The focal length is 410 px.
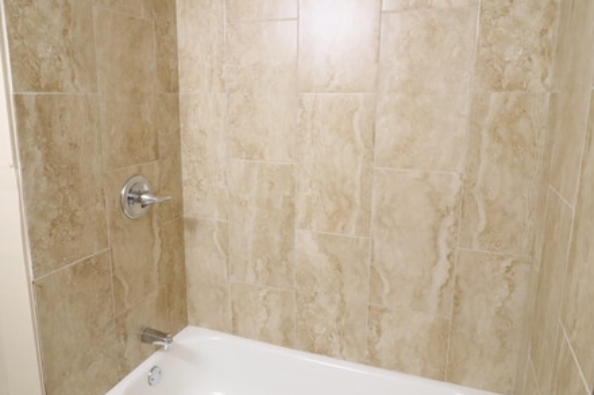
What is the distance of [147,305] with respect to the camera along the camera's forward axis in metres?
1.61

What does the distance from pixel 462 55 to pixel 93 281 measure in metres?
1.40

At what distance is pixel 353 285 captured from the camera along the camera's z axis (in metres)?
1.62

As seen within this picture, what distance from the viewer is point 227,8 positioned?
155 centimetres

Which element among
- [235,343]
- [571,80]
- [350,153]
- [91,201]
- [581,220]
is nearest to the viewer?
[581,220]

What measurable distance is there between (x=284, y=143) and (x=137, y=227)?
2.10 ft

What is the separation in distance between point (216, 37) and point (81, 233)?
0.90 m

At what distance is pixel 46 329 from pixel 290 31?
1.26m

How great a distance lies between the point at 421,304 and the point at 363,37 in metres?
0.99

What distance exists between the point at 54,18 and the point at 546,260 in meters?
1.53

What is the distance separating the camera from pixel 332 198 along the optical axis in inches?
61.9

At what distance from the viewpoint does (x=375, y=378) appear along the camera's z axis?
164 cm

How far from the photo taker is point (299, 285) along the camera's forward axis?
5.58 ft

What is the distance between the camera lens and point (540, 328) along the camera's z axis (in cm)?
120

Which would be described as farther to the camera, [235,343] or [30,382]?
[235,343]

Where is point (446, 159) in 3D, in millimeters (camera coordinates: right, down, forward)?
(507, -131, 1415)

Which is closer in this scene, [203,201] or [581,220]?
[581,220]

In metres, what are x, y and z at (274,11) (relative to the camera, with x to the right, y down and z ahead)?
(-0.09, -0.69, 1.49)

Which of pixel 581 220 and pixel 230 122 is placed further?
pixel 230 122

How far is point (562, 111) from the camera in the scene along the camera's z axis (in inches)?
44.6

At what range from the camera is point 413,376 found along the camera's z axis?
1.63 m

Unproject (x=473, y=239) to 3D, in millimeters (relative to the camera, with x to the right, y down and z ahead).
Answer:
(607, 143, 1448)

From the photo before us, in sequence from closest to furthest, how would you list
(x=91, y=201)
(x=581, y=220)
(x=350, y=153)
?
(x=581, y=220) → (x=91, y=201) → (x=350, y=153)
